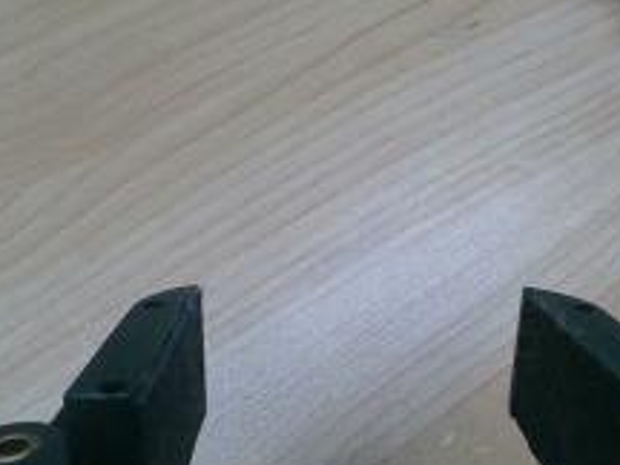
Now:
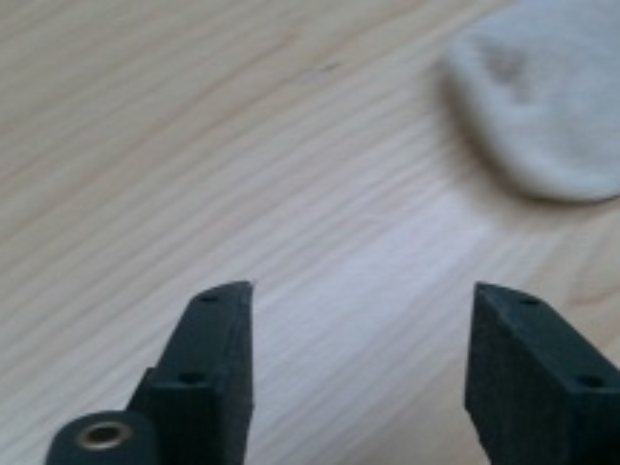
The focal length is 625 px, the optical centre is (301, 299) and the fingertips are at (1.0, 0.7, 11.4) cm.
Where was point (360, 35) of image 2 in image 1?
out of view
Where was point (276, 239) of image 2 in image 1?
[426, 175]
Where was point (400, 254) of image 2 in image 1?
[546, 197]
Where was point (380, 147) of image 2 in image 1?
[525, 100]
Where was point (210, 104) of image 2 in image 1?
[358, 50]
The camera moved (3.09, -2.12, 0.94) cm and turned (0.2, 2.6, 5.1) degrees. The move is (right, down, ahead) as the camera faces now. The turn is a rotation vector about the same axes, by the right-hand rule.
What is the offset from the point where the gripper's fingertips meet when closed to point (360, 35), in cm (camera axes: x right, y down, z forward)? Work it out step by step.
In image 1: out of view, so can't triangulate
Depth ≈ 21.2 cm
Right of the camera = (x − centre x) × depth ÷ focal length = (360 − 301) × 21.2 ÷ 625 = 2.0 cm
Down from the camera = (y − centre y) × depth ÷ focal length = (35 − 299) × 21.2 ÷ 625 = -9.0 cm
Offset = (right, down, depth) − fingertips = (2.0, -9.0, 21.2) − (1.0, 0.7, 11.4) = (1.0, -9.7, 9.8) cm
Between the fingers? no
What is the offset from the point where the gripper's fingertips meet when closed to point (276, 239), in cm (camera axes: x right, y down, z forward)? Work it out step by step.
In image 1: (426, 175)
Lens distortion: small
Without the rotation = (426, 175) rotated by (-0.2, -2.6, -5.1) degrees = (385, 169)
Parallax in x = 385 − 276 = 109 px
Pixels from centre = 385 − 301 = 84 px
Depth = (focal length × move right − pixels from centre × move ahead) ÷ parallax = (625 × 3.09 − 84 × 0.94) ÷ 109 = (1931.25 − 78.96) ÷ 109 = 1852.29 ÷ 109 = 17.0 cm
Right of the camera = (x − centre x) × depth ÷ focal length = (276 − 301) × 17.0 ÷ 625 = -0.7 cm
Down from the camera = (y − centre y) × depth ÷ focal length = (239 − 299) × 17.0 ÷ 625 = -1.6 cm
Offset = (right, down, depth) − fingertips = (-0.7, -1.6, 17.0) − (1.0, 0.7, 11.4) = (-1.7, -2.3, 5.6) cm
Between the fingers? no
